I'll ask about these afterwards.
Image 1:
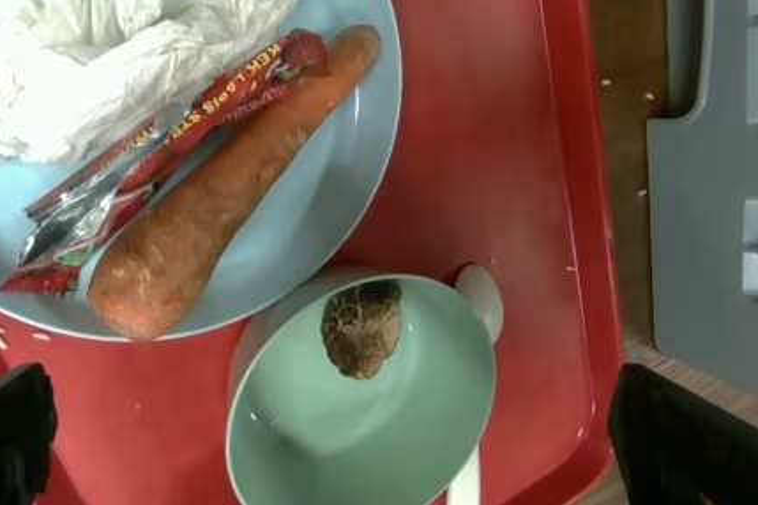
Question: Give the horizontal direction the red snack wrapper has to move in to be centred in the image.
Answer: right

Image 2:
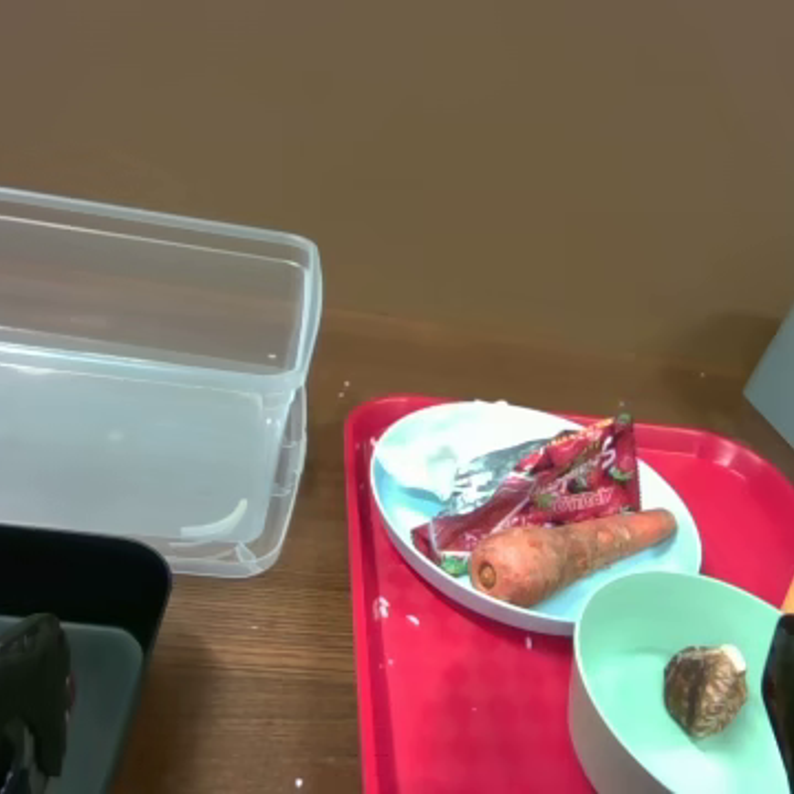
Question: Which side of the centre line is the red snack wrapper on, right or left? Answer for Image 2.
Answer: right

